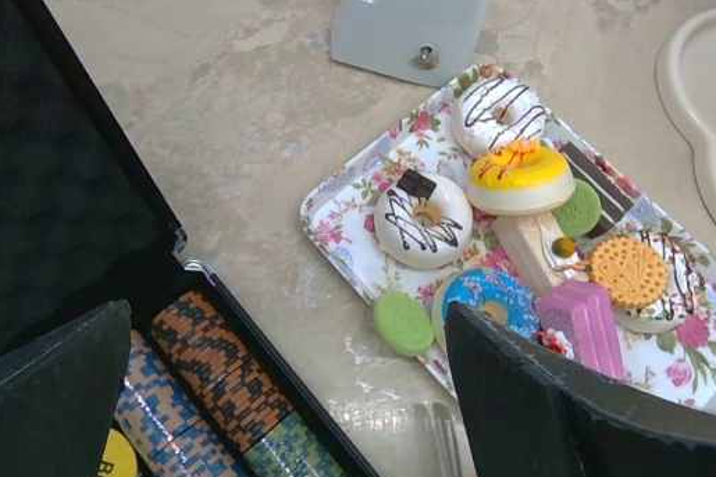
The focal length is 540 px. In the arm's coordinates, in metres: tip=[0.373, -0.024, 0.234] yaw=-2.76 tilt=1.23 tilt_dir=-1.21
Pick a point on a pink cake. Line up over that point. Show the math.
Pink cake: at (574, 309)
Where the gripper would land: (283, 385)
Error right in the picture ≈ 0.170 m
Error up in the picture ≈ 0.039 m
Picture right, in the arm's axes = (cos(yaw), sin(yaw)) = (cos(-2.76), sin(-2.76)) = (-0.928, -0.372)
Picture up, in the arm's axes = (-sin(yaw), cos(yaw)) = (0.372, -0.928)
Move = error right * picture right + error up * picture up = 0.170 * (-0.928, -0.372) + 0.039 * (0.372, -0.928) = (-0.143, -0.099) m
Goal = tip + move = (0.373, -0.024) + (-0.143, -0.099) = (0.230, -0.123) m
Distance to move = sqrt((-0.143)^2 + (-0.099)^2) = 0.174 m
Already lined up (within 0.02 m)? 0.174 >= 0.02, so no
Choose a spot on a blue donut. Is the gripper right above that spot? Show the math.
Blue donut: at (481, 288)
Where the gripper would land: (283, 385)
Error right in the picture ≈ 0.126 m
Error up in the picture ≈ 0.058 m
Picture right, in the arm's axes = (cos(yaw), sin(yaw)) = (cos(-2.76), sin(-2.76)) = (-0.928, -0.372)
Picture up, in the arm's axes = (-sin(yaw), cos(yaw)) = (0.372, -0.928)
Move = error right * picture right + error up * picture up = 0.126 * (-0.928, -0.372) + 0.058 * (0.372, -0.928) = (-0.095, -0.101) m
Goal = tip + move = (0.373, -0.024) + (-0.095, -0.101) = (0.278, -0.125) m
Distance to move = sqrt((-0.095)^2 + (-0.101)^2) = 0.139 m
Lined up (within 0.02 m)? 0.139 >= 0.02, so no
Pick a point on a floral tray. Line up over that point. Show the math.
Floral tray: at (694, 365)
Where the gripper would land: (283, 385)
Error right in the picture ≈ 0.284 m
Error up in the picture ≈ 0.014 m
Picture right, in the arm's axes = (cos(yaw), sin(yaw)) = (cos(-2.76), sin(-2.76)) = (-0.928, -0.372)
Picture up, in the arm's axes = (-sin(yaw), cos(yaw)) = (0.372, -0.928)
Move = error right * picture right + error up * picture up = 0.284 * (-0.928, -0.372) + 0.014 * (0.372, -0.928) = (-0.258, -0.119) m
Goal = tip + move = (0.373, -0.024) + (-0.258, -0.119) = (0.115, -0.143) m
Distance to move = sqrt((-0.258)^2 + (-0.119)^2) = 0.284 m
Already lined up (within 0.02 m)? 0.284 >= 0.02, so no
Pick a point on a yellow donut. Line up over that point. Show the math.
Yellow donut: at (522, 178)
Where the gripper would land: (283, 385)
Error right in the picture ≈ 0.147 m
Error up in the picture ≈ 0.120 m
Picture right, in the arm's axes = (cos(yaw), sin(yaw)) = (cos(-2.76), sin(-2.76)) = (-0.928, -0.372)
Picture up, in the arm's axes = (-sin(yaw), cos(yaw)) = (0.372, -0.928)
Move = error right * picture right + error up * picture up = 0.147 * (-0.928, -0.372) + 0.120 * (0.372, -0.928) = (-0.092, -0.166) m
Goal = tip + move = (0.373, -0.024) + (-0.092, -0.166) = (0.281, -0.190) m
Distance to move = sqrt((-0.092)^2 + (-0.166)^2) = 0.190 m
Already lined up (within 0.02 m)? 0.190 >= 0.02, so no
